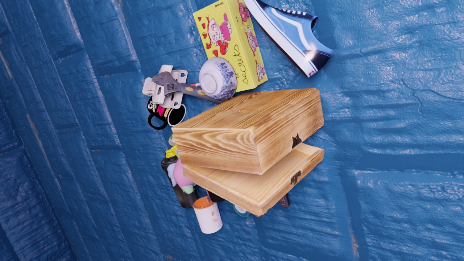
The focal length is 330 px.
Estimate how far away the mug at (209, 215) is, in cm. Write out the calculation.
Opposite edges: (202, 197), (213, 233)
Actual span parallel to the image plane ≈ 13.4 cm
Apparent span = √((213 − 202)² + (233 − 197)²) = 38 px
Depth = focal length × actual span / apparent span = 330 × 13.4 / 38 = 116.4 cm
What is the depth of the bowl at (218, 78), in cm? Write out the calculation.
Opposite edges: (218, 56), (218, 99)
Actual span parallel to the image plane ≈ 10.9 cm
Apparent span = 99 − 56 = 43 px
Depth = focal length × actual span / apparent span = 330 × 10.9 / 43 = 83.7 cm
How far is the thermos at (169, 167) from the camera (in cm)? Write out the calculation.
Opposite edges: (166, 150), (193, 205)
Actual span parallel to the image plane ≈ 22.0 cm
Apparent span = √((193 − 166)² + (205 − 150)²) = 61 px
Depth = focal length × actual span / apparent span = 330 × 22.0 / 61 = 119.0 cm
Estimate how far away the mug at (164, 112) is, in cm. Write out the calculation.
Opposite edges: (147, 110), (186, 110)
Actual span parallel to the image plane ≈ 12.7 cm
Apparent span = 186 − 147 = 39 px
Depth = focal length × actual span / apparent span = 330 × 12.7 / 39 = 107.5 cm
